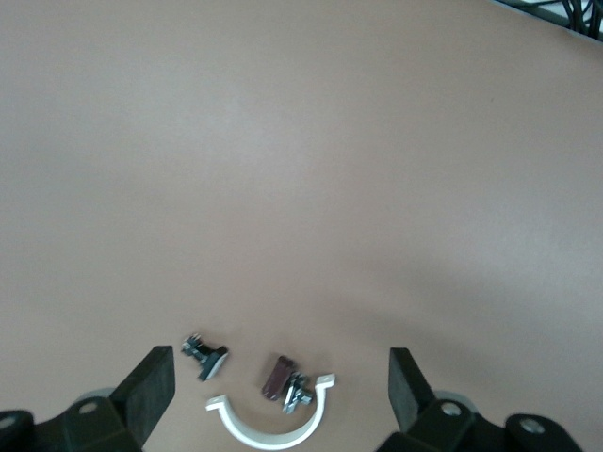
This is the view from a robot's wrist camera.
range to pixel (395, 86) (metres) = 0.51
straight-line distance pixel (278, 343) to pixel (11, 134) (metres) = 0.52
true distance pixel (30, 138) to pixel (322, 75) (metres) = 0.45
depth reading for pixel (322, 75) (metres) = 0.52
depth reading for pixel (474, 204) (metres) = 0.52
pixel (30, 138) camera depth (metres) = 0.56
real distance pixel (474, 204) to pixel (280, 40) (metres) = 0.36
